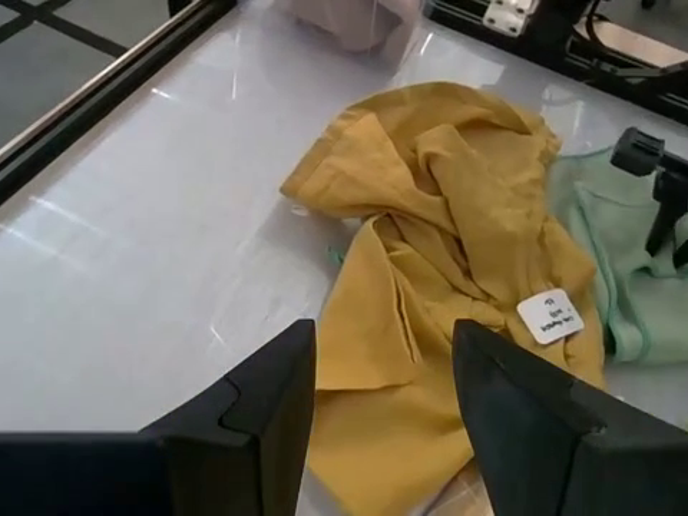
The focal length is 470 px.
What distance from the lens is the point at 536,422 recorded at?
0.223ft

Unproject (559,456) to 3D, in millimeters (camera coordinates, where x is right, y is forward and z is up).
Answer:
(30, 63, -27)

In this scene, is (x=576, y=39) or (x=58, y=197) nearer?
(x=58, y=197)

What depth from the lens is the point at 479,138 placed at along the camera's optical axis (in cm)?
40.9

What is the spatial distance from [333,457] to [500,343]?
0.681ft

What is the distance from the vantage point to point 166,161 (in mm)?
422

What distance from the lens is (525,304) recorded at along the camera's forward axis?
1.153 ft

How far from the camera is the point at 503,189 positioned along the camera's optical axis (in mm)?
364

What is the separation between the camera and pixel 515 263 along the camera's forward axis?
353mm

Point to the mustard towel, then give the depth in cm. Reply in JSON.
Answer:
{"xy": [437, 245], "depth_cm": 34.7}

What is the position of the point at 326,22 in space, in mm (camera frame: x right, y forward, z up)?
(-20, 519, 263)

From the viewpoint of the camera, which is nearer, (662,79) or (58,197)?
(58,197)

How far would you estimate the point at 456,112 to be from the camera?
0.392m

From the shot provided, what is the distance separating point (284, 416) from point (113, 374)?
0.293m

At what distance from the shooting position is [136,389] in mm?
314

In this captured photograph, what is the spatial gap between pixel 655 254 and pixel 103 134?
514mm

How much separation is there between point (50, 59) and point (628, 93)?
1.870m
